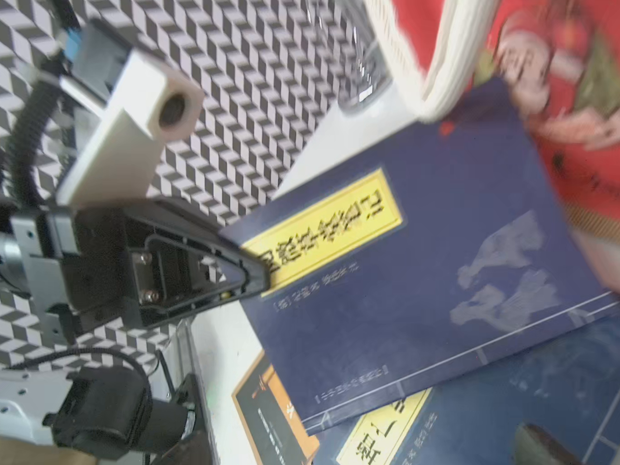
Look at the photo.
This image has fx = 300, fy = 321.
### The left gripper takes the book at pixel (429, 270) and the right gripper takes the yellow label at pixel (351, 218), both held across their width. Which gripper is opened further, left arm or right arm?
Left arm

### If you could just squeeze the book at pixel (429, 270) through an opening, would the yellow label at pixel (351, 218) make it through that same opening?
Yes

